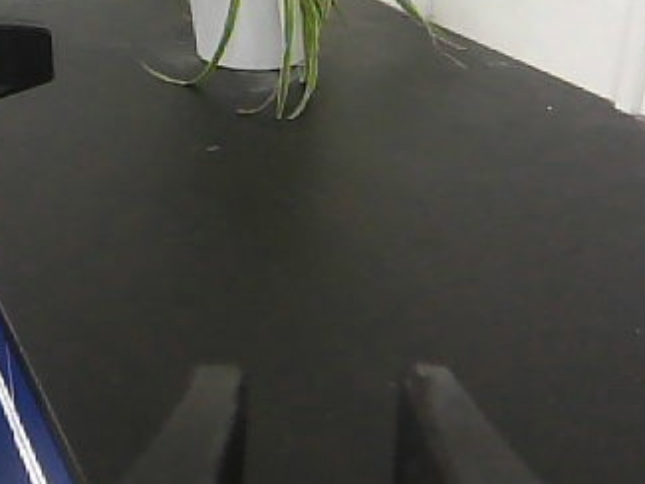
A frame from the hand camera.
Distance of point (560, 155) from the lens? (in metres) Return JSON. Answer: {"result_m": 0.995}
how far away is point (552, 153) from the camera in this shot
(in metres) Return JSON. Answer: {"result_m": 1.000}
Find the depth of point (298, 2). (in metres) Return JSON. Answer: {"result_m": 1.098}
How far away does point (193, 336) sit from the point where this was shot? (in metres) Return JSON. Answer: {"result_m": 0.678}
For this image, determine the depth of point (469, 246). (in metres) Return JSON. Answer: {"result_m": 0.812}
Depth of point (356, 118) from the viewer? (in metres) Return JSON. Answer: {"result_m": 1.059}
